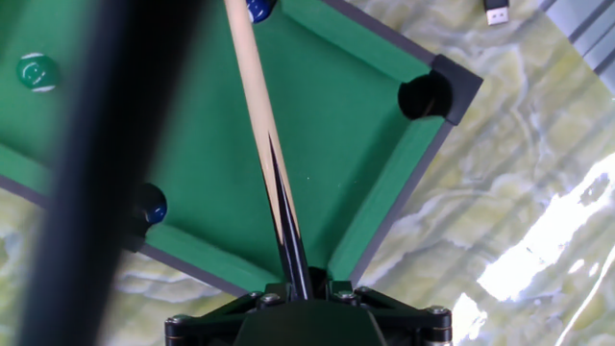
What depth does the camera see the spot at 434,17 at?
about 383 mm

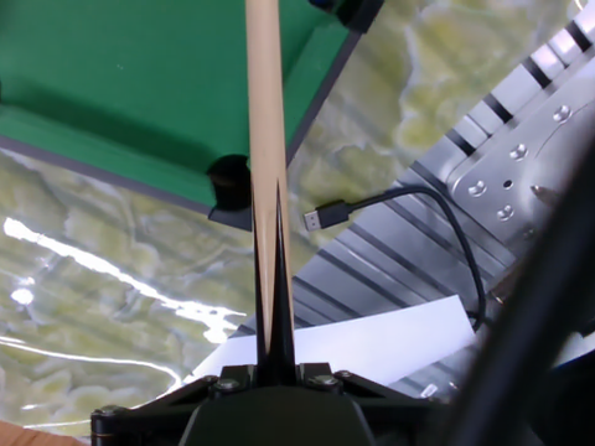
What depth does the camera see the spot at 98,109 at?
about 361 mm

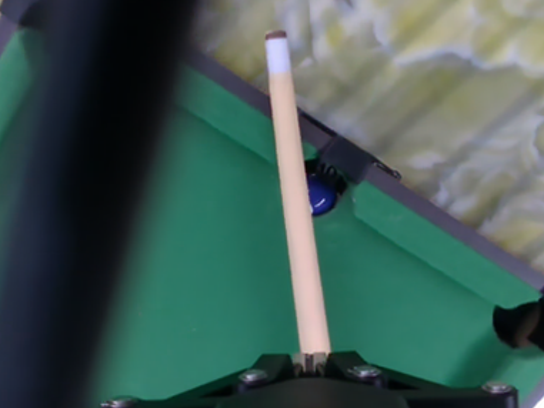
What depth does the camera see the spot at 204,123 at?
about 346 mm

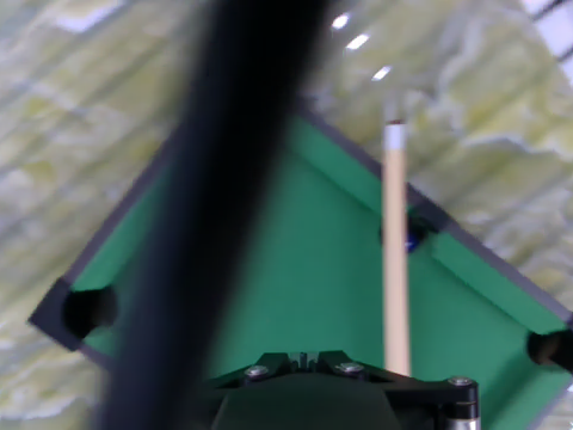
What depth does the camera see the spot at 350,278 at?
about 402 mm

